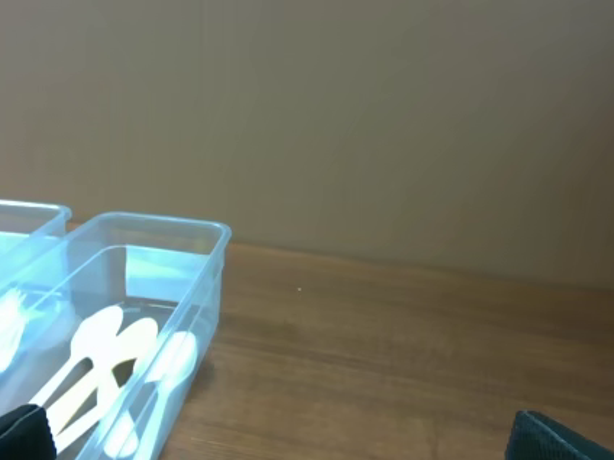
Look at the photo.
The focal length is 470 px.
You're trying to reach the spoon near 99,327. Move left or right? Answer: left
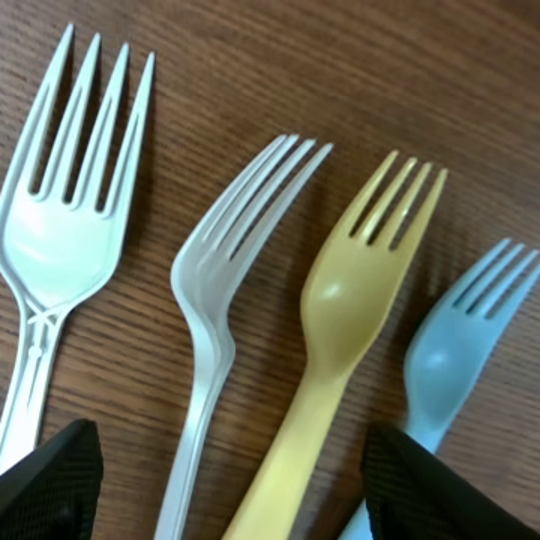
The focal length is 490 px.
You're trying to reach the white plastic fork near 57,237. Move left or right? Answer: left
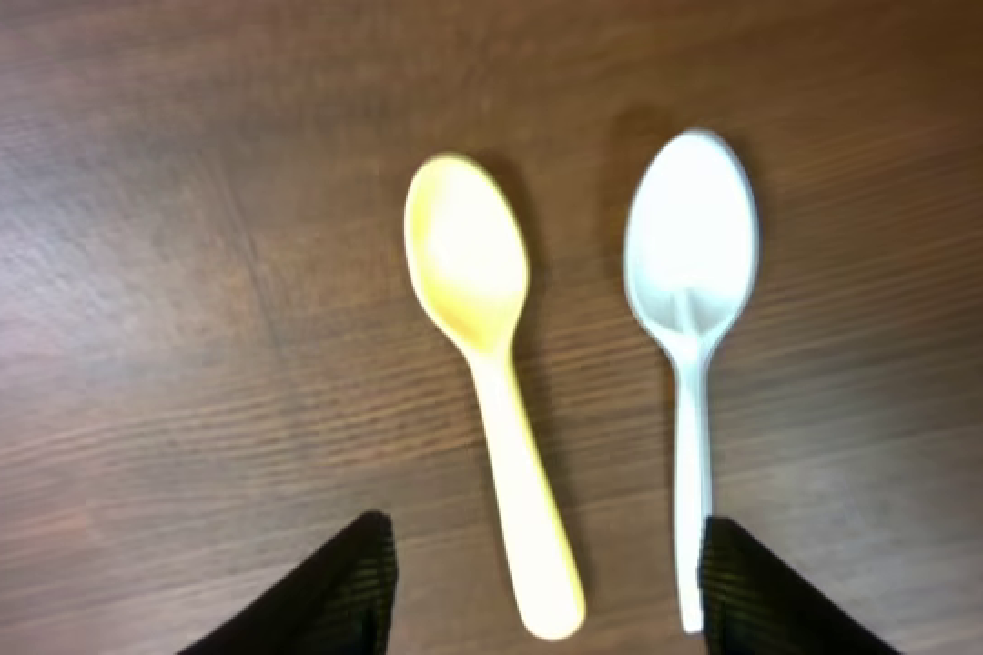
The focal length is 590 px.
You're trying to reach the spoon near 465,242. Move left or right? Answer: left
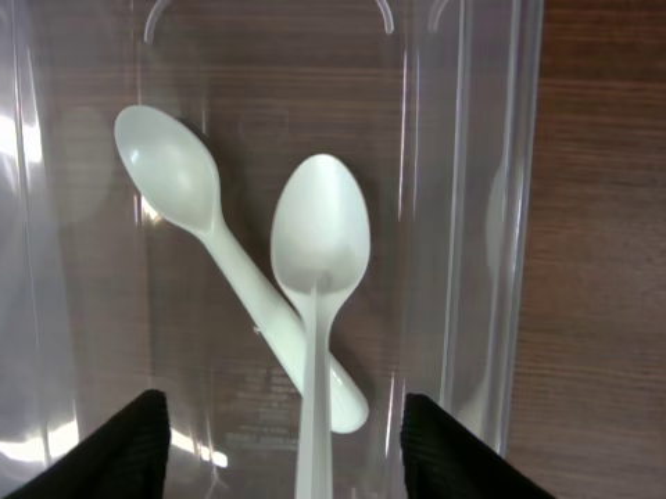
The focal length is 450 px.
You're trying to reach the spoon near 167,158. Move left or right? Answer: left
